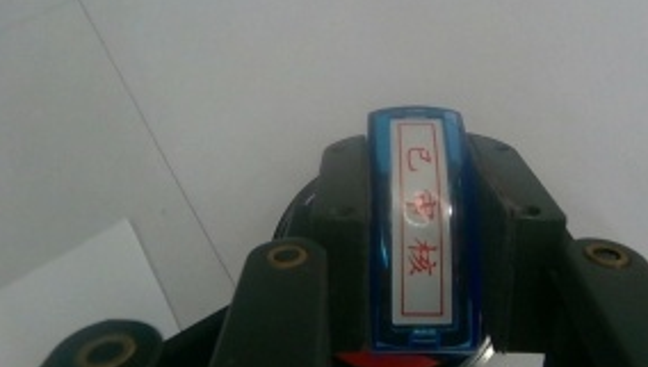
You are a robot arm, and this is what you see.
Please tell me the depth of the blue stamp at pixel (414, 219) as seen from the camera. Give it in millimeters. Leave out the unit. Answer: 85
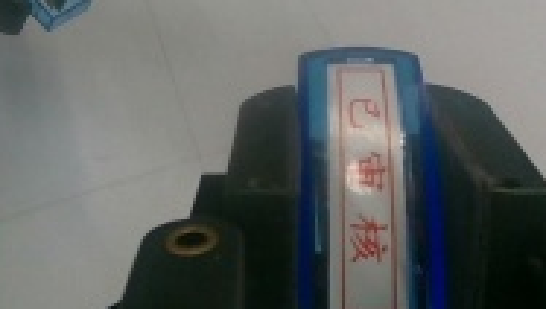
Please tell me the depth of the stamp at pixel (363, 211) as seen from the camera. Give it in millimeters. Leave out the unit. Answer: 85
